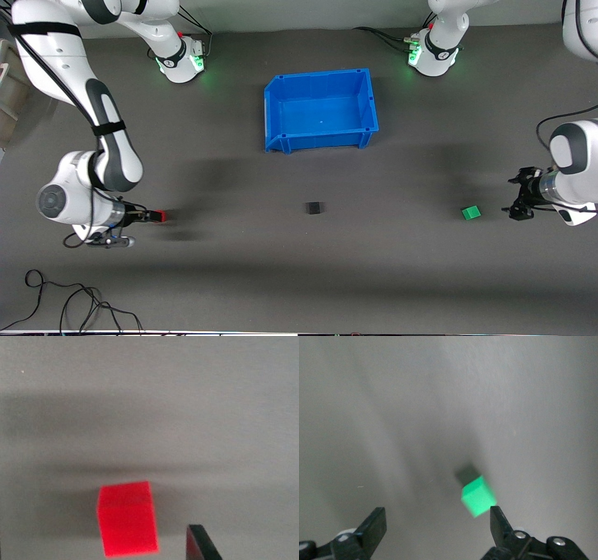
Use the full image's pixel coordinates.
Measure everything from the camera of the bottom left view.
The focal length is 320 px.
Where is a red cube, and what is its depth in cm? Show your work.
Position in the image: (127, 518)
Edges: (122, 484), (131, 556)
Apparent size = √((131 - 122)² + (556 - 484)²) = 73 px
True size ≈ 4.7 cm
Depth = focal length × true size / apparent size = 320 × 4.7 / 73 = 20.6 cm
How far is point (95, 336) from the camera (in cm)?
20.7
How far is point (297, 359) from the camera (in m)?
0.205
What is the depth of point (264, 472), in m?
0.222
